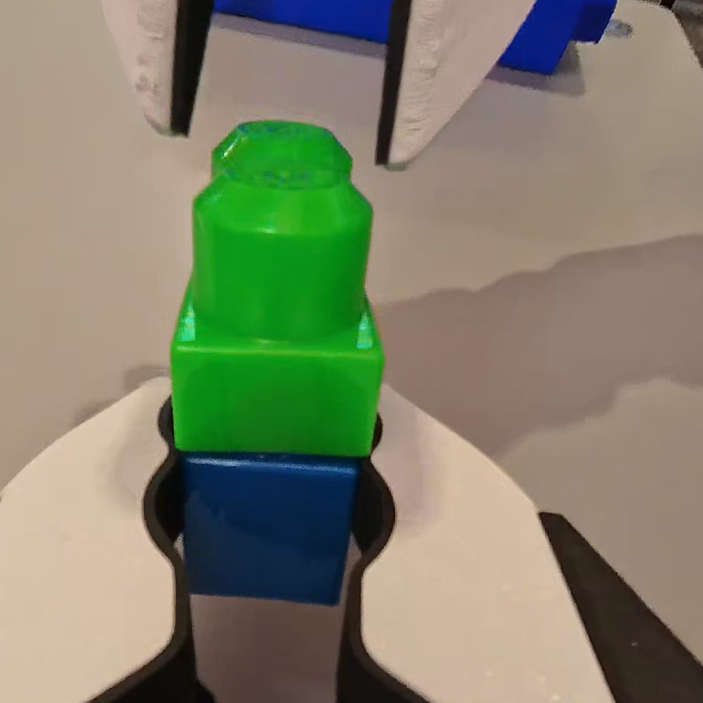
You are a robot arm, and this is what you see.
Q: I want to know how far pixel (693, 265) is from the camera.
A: 382 mm
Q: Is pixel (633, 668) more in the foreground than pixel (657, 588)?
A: Yes
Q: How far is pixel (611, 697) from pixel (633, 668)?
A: 6 mm
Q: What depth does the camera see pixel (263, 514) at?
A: 108 mm
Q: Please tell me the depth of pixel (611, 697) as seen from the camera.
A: 67 mm
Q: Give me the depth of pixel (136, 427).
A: 104 mm
